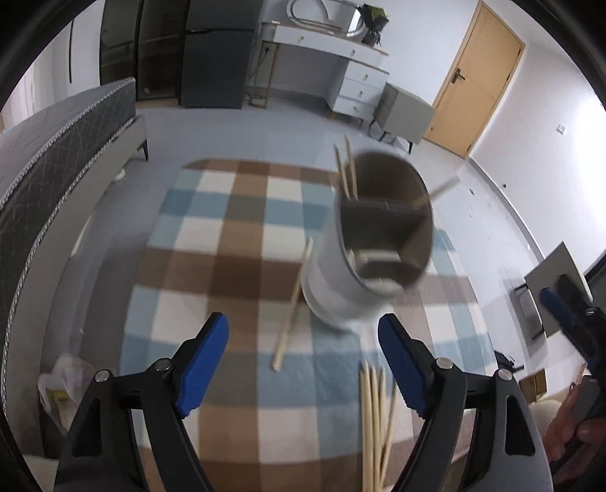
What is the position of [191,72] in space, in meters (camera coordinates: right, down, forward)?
(-0.765, -1.293, 1.094)

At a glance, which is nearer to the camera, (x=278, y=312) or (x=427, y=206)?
(x=427, y=206)

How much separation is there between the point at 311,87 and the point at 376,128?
729mm

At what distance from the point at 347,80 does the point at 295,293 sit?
1777 mm

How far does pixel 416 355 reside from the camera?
0.076m

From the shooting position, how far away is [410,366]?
0.075 meters

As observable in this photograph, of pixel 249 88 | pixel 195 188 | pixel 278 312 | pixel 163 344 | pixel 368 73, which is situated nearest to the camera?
pixel 163 344

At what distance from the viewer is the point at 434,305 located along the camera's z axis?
1.117ft

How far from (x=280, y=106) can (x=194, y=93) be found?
71.2cm

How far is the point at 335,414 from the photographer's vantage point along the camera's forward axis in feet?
0.710

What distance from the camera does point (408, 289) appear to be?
0.675ft

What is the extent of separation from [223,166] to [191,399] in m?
0.438

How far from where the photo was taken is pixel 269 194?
0.397 meters

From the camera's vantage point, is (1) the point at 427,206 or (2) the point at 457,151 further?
(2) the point at 457,151

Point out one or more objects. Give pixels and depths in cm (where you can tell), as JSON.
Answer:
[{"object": "plastic bag", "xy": [64, 382]}, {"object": "grey bed", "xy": [57, 151]}, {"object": "dark fridge", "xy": [216, 57]}, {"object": "wooden door", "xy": [481, 76]}, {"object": "checked tablecloth", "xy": [227, 235], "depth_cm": 32.6}, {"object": "white utensil holder", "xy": [341, 280], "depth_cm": 21.0}]

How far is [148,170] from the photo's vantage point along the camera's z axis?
0.863 meters

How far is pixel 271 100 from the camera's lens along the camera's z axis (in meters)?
1.687

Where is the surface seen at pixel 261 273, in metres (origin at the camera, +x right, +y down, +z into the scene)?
(-0.053, 0.020, 0.302)
